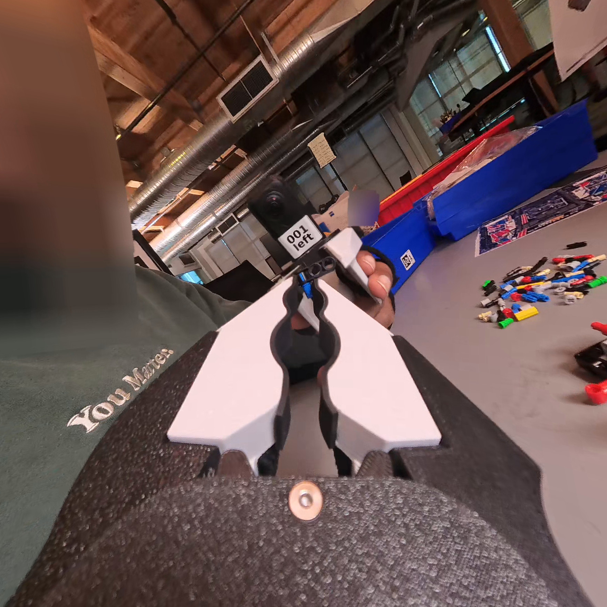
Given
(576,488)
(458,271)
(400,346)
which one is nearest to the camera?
(400,346)

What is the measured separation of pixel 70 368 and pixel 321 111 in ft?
18.871

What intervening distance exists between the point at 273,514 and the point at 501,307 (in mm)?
308

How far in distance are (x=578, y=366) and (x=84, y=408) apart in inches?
13.56

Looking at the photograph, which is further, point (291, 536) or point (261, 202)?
point (261, 202)

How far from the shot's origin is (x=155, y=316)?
0.320 metres

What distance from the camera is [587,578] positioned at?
0.105m

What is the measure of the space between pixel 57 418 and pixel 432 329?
35.5cm

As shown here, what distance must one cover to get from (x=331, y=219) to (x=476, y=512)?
52.72 inches

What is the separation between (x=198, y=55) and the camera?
274.9cm

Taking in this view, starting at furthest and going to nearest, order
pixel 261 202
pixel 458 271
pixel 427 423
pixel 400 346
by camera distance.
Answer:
1. pixel 458 271
2. pixel 261 202
3. pixel 400 346
4. pixel 427 423

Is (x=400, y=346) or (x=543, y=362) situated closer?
(x=400, y=346)

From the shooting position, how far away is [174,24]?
8.946 feet

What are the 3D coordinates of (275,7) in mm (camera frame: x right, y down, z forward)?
(-308, -3335, 3162)

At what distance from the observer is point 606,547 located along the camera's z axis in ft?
0.355

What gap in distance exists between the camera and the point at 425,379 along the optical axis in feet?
0.254

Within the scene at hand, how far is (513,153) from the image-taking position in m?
0.501

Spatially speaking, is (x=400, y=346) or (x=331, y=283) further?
(x=331, y=283)

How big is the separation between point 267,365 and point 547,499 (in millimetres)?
158

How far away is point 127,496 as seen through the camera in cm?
5.4

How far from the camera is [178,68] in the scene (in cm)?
317.2

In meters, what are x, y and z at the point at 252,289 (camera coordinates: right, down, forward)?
(-0.259, -0.076, 1.450)

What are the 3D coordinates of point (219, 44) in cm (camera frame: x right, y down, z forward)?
(-92.8, -291.0, 316.4)
